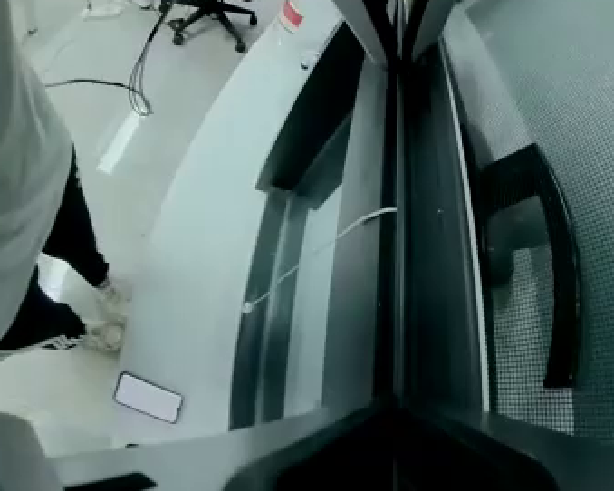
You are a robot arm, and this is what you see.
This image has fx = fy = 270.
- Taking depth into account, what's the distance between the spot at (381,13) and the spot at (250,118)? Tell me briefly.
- ~82.4 cm
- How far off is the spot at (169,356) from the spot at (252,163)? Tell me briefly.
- Best guess: 58.6 cm.
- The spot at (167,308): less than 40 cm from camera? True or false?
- False
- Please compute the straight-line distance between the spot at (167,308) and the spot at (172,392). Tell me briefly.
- Best guess: 20.7 cm.
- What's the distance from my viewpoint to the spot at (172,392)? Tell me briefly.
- Estimated at 64.7 cm.
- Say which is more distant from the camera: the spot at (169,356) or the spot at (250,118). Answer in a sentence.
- I think the spot at (250,118).
